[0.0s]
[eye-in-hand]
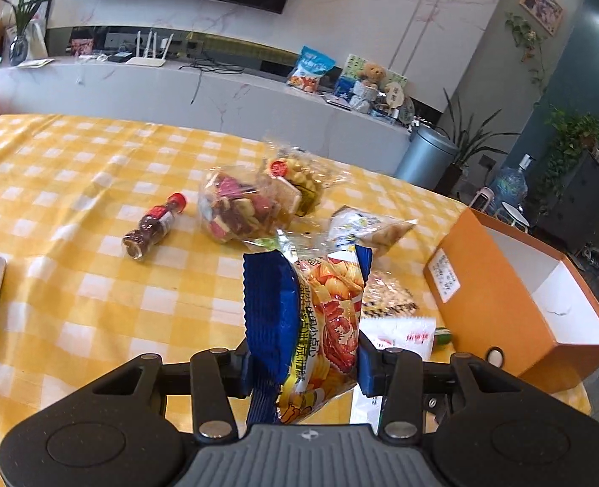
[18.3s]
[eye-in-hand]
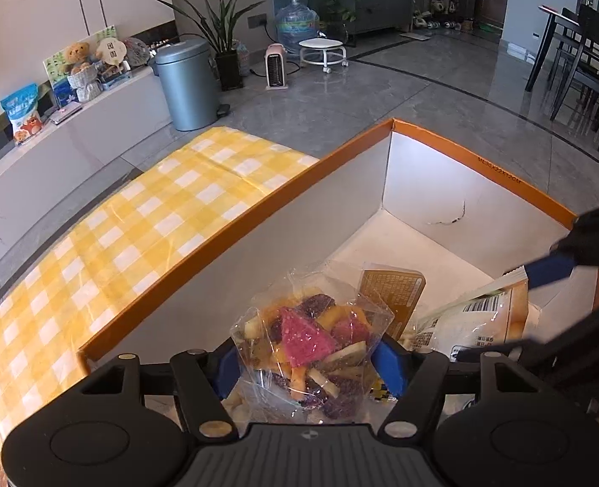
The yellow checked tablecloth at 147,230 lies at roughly 0.32 metres from the camera.
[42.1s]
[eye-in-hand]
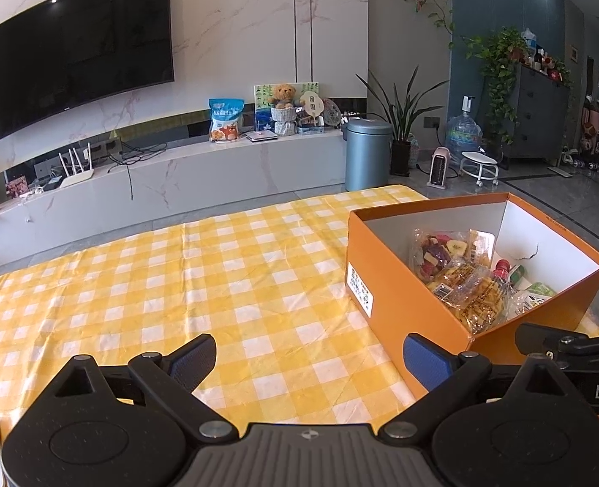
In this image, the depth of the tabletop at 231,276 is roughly 0.42 metres.
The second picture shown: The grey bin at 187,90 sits 1.18 metres from the camera.
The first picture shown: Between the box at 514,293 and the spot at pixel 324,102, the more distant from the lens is the spot at pixel 324,102.
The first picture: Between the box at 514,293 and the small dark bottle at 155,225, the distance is 0.36 metres.
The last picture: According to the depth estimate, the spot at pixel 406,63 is 1.80 metres from the camera.
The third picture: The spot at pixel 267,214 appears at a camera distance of 0.58 metres.
